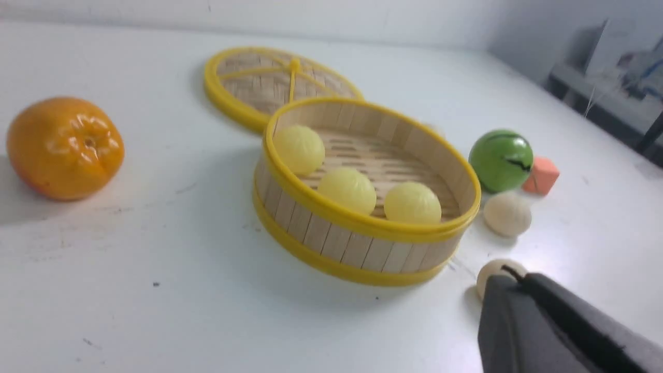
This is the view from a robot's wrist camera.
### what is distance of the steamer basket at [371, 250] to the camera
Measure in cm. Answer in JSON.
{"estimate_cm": 39}

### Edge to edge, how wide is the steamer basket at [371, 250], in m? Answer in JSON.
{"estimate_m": 0.19}

